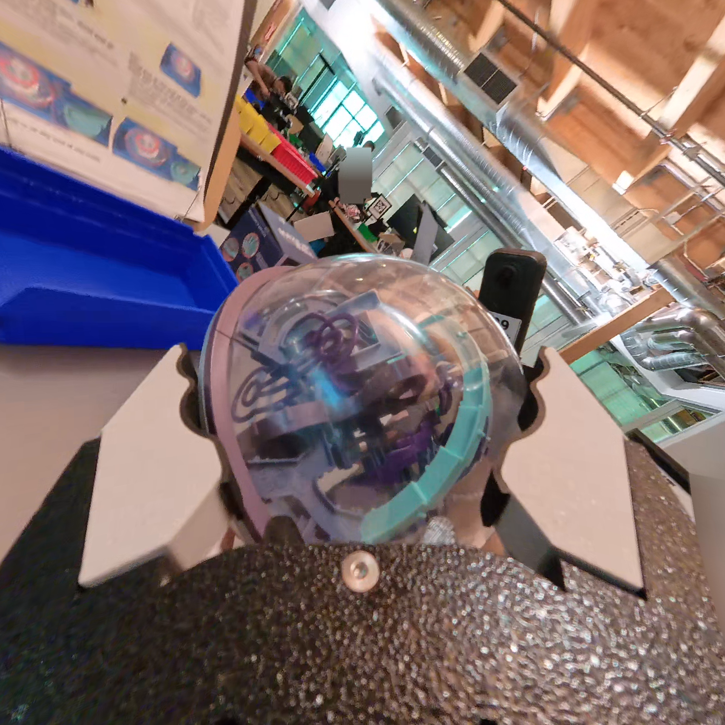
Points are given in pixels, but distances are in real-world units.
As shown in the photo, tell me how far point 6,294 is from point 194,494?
18.62 inches

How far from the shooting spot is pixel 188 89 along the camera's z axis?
1.528 ft

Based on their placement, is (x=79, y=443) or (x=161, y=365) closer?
(x=161, y=365)

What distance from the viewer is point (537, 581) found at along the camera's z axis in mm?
49

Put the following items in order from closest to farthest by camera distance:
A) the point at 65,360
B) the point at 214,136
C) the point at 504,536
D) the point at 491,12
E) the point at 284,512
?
the point at 504,536
the point at 284,512
the point at 65,360
the point at 214,136
the point at 491,12

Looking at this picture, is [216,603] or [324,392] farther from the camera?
[324,392]

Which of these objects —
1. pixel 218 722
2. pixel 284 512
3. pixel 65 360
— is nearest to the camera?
pixel 218 722

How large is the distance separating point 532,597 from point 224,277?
604 millimetres

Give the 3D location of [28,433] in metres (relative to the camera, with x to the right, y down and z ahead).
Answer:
(-0.313, 0.067, 0.286)

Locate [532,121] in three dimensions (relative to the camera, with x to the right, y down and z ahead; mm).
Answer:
(1781, -2534, 3192)

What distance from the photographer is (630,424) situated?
4080 millimetres

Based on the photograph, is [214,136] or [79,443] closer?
[79,443]

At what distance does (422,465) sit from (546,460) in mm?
44

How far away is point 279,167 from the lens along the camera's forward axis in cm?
201.4

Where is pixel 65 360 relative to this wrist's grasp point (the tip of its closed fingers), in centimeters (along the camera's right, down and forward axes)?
(-33.9, 1.2, 19.5)

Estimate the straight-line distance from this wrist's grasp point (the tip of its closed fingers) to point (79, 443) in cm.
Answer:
34.2

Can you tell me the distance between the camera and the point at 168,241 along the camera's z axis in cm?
52.8

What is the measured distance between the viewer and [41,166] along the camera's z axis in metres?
0.363

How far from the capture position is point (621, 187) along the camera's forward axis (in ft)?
10.620

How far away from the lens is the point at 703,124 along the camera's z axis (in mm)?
2546

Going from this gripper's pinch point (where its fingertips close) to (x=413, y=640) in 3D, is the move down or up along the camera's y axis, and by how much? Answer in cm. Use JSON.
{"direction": "down", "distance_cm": 5.4}

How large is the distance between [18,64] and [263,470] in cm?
55.2

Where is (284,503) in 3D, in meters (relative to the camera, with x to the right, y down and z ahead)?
(-0.026, 0.047, 0.100)

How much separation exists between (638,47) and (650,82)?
0.298m

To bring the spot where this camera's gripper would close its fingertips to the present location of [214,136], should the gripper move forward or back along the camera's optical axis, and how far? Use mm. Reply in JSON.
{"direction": "forward", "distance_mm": 372}

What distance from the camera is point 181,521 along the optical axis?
0.060 m

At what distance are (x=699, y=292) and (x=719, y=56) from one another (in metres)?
1.833
